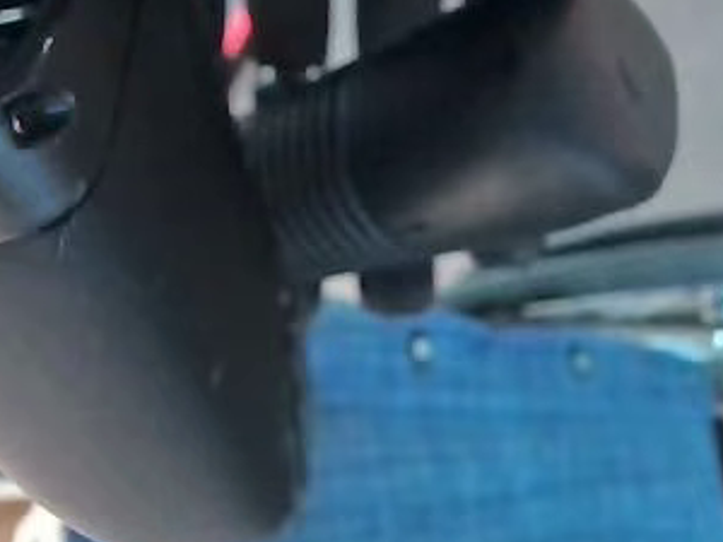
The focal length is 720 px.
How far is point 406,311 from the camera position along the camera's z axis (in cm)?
13.7

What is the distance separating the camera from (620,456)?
0.373 meters

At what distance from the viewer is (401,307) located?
0.446ft

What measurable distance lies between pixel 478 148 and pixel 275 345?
0.113 ft

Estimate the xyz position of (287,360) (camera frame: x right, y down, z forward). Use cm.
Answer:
(-0.9, 1.1, 9.0)

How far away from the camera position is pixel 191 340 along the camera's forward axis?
0.074 meters

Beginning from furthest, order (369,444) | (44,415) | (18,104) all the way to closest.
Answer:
1. (369,444)
2. (44,415)
3. (18,104)

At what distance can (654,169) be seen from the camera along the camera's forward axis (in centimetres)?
9.1

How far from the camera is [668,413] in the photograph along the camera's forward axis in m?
0.418

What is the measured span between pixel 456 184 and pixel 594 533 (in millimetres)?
289

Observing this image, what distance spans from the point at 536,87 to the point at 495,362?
0.842ft

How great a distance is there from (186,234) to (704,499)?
1.349 ft

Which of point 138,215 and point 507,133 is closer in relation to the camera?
point 138,215

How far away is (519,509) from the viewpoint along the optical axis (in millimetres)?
310

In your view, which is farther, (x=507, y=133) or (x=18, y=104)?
(x=507, y=133)

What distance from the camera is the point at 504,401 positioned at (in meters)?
0.330

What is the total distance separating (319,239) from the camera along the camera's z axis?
96 millimetres

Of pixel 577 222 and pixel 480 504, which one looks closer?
pixel 577 222

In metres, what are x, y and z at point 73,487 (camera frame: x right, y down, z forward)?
(-0.032, 0.024, 0.083)

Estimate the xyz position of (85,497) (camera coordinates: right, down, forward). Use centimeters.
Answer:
(-3.2, 2.6, 8.4)

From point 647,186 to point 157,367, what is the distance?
0.202ft

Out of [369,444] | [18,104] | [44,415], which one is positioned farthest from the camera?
[369,444]

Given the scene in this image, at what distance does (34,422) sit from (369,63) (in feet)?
0.204
